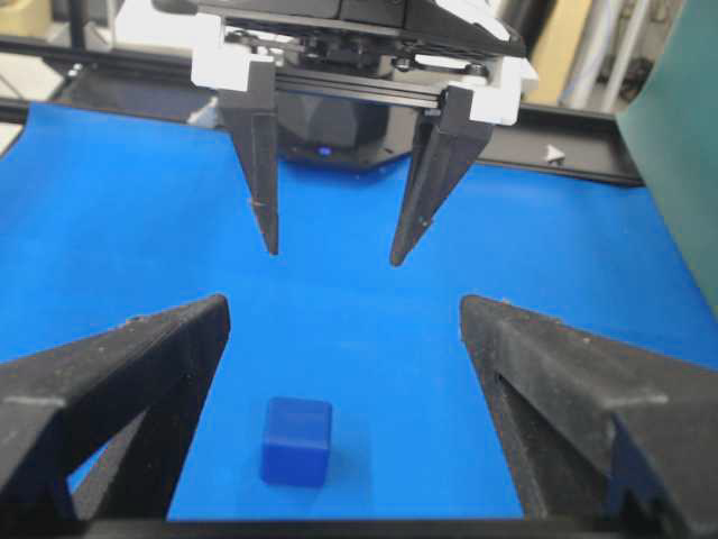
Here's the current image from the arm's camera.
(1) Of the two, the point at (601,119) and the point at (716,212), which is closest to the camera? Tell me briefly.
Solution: It's the point at (716,212).
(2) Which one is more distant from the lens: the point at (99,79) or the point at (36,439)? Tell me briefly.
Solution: I think the point at (99,79).
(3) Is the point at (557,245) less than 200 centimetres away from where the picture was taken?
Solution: yes
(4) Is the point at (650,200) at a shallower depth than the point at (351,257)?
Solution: no
